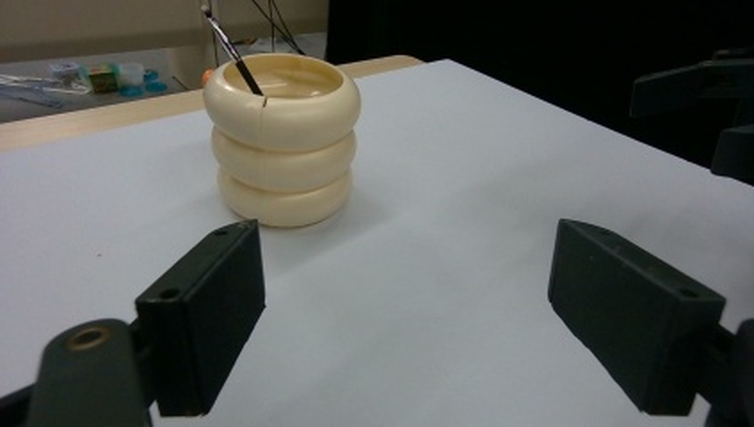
Could you tell me the width of the cup located at <283, 136>?
Answer:
Around 9.7cm.
